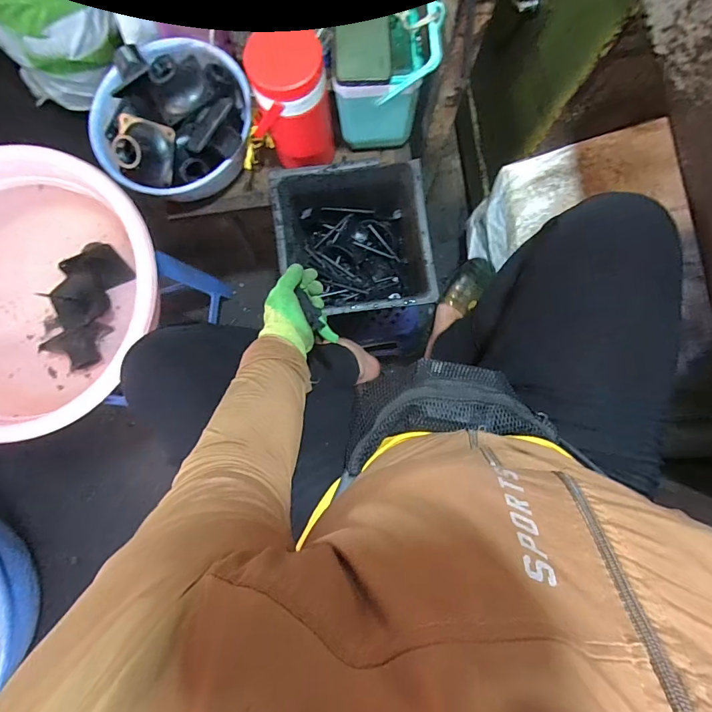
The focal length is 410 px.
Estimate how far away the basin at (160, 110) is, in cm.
67.0
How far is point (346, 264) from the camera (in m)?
0.640
